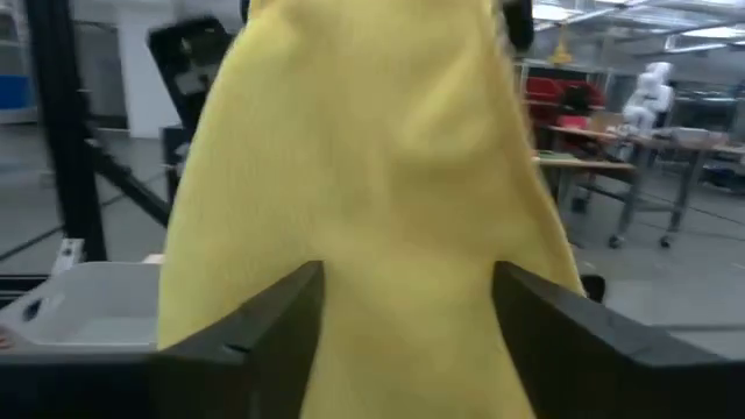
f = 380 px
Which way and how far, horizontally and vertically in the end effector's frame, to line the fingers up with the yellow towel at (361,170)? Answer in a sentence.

Shift 1.5 centimeters left and 2.8 centimeters up.

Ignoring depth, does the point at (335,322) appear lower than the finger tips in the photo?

Yes.

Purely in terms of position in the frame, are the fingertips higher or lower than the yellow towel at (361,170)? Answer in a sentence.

In the frame, the fingertips appear lower than the yellow towel at (361,170).

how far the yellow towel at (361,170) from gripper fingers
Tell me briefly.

3.4 centimeters, roughly.

